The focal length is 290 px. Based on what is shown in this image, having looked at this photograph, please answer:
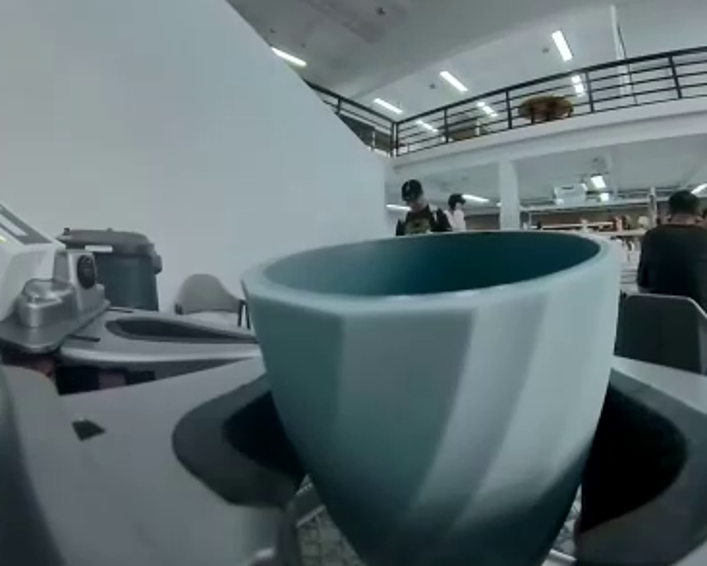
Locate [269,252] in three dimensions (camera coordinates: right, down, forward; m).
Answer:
(-0.700, -0.239, 2.495)

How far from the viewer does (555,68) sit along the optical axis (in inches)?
158.78

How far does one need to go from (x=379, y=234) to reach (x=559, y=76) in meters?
3.46

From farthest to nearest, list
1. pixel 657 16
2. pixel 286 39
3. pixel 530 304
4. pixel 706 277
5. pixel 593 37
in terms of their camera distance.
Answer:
1. pixel 286 39
2. pixel 593 37
3. pixel 657 16
4. pixel 706 277
5. pixel 530 304

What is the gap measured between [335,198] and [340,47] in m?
4.93

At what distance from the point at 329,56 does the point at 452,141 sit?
407.6cm

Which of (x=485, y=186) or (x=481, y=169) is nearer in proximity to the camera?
(x=481, y=169)

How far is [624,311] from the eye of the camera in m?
0.88

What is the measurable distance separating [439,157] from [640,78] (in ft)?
10.99

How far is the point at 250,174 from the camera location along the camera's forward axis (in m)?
2.29

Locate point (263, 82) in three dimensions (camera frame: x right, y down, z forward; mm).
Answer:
(-870, -1634, 2170)

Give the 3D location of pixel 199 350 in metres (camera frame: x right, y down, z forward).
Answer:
(-0.068, 0.031, 0.133)

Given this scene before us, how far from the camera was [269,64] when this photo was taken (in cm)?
216.1

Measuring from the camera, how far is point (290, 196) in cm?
254.6

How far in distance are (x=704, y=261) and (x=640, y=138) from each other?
2.76m

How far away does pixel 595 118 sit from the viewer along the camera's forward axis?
2.31 meters

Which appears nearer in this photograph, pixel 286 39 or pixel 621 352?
pixel 621 352

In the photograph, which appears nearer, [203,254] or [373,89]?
[203,254]

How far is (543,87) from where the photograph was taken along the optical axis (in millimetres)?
3429

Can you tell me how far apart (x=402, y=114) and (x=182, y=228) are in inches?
263.72

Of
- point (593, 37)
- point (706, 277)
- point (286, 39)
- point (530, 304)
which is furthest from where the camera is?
point (286, 39)

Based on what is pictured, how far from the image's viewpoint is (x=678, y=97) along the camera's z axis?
1581 millimetres

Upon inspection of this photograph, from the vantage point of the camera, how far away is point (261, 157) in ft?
7.60
